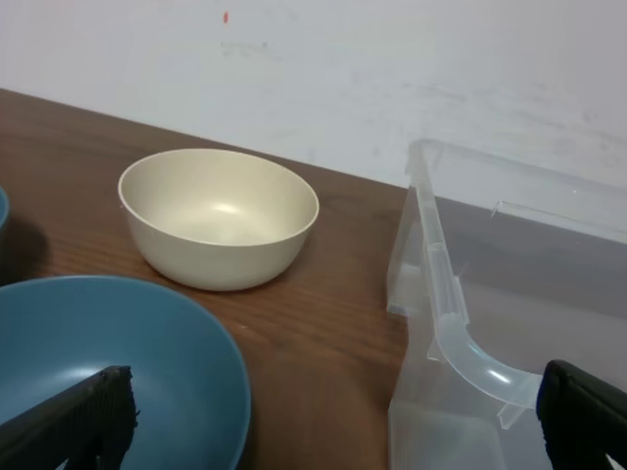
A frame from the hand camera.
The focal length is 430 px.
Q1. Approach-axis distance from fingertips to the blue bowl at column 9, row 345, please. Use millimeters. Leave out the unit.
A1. 118

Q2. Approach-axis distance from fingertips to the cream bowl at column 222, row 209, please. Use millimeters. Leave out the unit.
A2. 335

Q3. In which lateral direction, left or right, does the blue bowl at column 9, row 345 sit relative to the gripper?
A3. left

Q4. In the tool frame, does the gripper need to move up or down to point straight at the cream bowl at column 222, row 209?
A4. down

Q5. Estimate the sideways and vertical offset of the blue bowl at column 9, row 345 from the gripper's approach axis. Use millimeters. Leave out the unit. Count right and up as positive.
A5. [-182, -90]

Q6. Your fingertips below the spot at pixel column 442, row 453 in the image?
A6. no

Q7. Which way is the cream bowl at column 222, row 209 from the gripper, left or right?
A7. left

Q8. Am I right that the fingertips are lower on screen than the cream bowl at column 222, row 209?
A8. yes

